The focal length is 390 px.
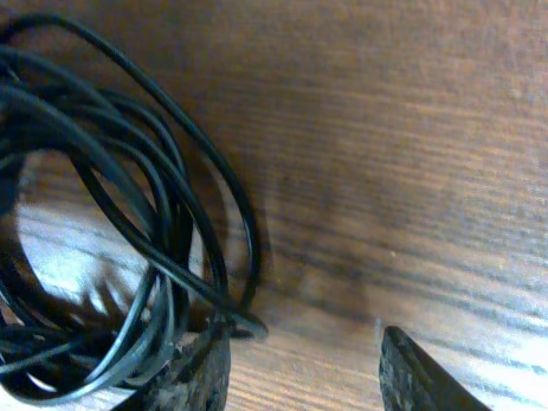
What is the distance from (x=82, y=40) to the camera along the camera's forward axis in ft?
0.424

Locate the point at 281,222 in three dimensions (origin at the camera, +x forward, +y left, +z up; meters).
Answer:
(0.114, -0.002, -0.005)

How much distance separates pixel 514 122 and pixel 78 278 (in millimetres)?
143

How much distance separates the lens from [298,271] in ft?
0.371

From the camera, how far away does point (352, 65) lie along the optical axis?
0.105m

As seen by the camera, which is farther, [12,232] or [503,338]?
[12,232]

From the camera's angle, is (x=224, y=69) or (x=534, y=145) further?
(x=224, y=69)

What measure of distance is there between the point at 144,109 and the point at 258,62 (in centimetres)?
3.6

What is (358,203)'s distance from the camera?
10.7 centimetres

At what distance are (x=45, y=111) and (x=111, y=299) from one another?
0.062m

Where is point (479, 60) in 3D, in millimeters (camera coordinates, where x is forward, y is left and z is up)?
(95, -54, 38)

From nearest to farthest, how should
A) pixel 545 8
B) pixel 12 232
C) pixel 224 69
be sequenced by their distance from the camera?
pixel 545 8
pixel 224 69
pixel 12 232

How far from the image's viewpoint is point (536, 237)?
0.094 m

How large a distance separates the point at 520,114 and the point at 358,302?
66mm

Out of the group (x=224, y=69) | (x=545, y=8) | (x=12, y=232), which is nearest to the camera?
(x=545, y=8)

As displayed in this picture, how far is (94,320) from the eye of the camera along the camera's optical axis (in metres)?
0.136

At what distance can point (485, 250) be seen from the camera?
0.319 feet

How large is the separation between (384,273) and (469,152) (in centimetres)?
4.0

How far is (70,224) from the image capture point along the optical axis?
0.136 meters

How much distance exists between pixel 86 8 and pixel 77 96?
3.4cm

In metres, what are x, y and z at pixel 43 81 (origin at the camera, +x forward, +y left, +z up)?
(0.128, 0.073, 0.040)

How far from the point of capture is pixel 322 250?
111 millimetres
